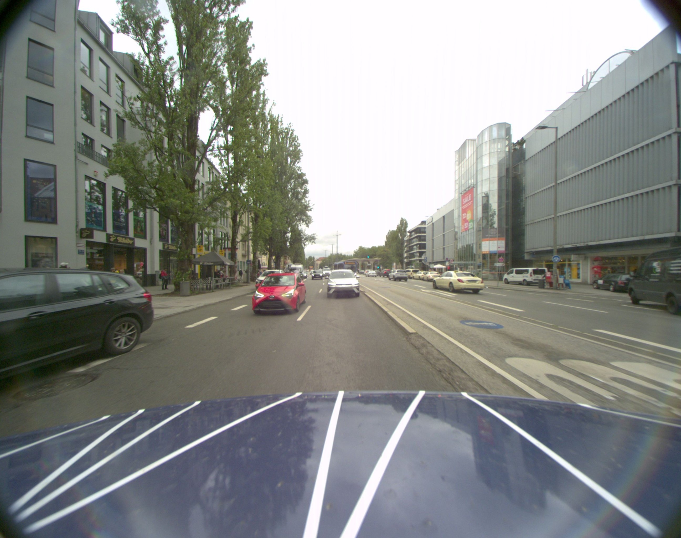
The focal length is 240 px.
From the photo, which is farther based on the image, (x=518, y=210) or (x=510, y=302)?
(x=518, y=210)

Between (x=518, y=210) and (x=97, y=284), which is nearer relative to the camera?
(x=97, y=284)

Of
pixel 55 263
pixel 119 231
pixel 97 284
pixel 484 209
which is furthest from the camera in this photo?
pixel 484 209

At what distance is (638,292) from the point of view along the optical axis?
11.4m

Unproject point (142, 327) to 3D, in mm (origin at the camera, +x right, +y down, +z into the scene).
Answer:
(-4255, 1194, 5092)

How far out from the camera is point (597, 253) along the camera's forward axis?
82.2 feet

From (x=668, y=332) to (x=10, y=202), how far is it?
2890 cm

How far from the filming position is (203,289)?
19.5 metres

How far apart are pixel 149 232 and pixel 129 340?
2233cm

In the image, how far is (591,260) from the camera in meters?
26.9

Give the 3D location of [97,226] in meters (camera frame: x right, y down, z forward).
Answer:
(-17.12, -3.13, 16.78)

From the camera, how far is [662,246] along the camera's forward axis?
64.1 feet

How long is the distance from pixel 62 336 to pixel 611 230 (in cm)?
3591

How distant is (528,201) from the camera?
1366 inches

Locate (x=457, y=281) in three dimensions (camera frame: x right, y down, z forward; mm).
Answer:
(7763, 669, 16071)

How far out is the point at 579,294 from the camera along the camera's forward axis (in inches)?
745

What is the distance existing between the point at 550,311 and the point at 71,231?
26.2m

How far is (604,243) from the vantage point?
2341cm

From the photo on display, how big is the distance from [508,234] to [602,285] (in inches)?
650

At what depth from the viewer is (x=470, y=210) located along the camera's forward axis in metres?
40.8

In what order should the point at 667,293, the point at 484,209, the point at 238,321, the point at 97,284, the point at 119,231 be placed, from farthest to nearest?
the point at 484,209, the point at 119,231, the point at 667,293, the point at 238,321, the point at 97,284

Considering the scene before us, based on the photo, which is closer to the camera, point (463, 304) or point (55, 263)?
point (463, 304)

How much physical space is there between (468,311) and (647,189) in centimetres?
2495
